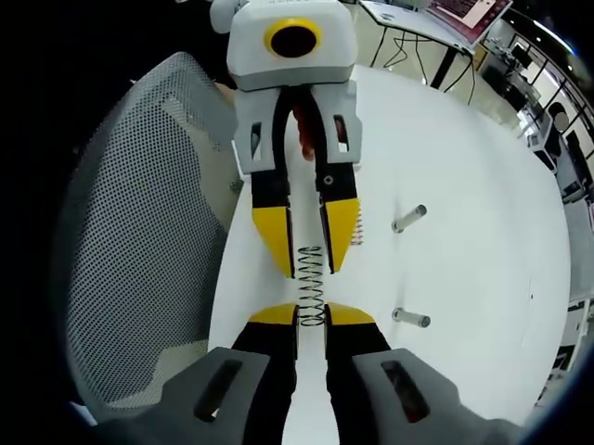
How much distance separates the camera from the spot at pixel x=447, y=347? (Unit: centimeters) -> 16.5 centimeters
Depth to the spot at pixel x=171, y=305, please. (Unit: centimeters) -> 17.2 centimeters
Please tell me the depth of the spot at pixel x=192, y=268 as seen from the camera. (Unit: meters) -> 0.207 meters
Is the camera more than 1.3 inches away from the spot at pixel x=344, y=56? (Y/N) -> Y
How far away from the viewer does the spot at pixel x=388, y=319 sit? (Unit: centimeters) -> 18.5 centimeters
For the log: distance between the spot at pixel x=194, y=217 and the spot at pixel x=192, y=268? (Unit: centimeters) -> 6.3 centimeters
